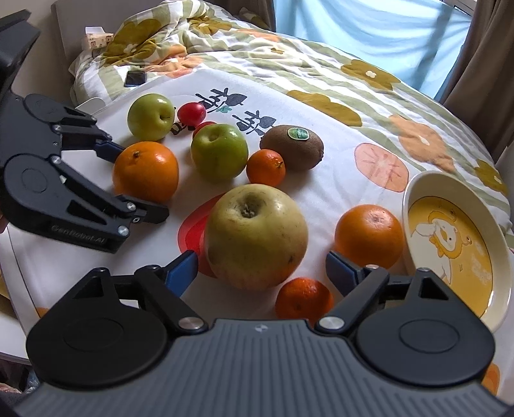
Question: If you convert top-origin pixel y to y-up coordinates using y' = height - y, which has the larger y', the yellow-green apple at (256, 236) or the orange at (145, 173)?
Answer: The orange

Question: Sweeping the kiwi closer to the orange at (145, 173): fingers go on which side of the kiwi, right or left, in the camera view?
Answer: Right

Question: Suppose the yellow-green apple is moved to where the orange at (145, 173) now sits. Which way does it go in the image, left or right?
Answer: Left

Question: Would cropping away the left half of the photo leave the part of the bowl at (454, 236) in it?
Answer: Yes

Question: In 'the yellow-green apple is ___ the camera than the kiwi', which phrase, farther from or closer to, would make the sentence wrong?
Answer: Farther from

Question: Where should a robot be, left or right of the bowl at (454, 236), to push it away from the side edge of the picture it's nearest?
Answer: Right

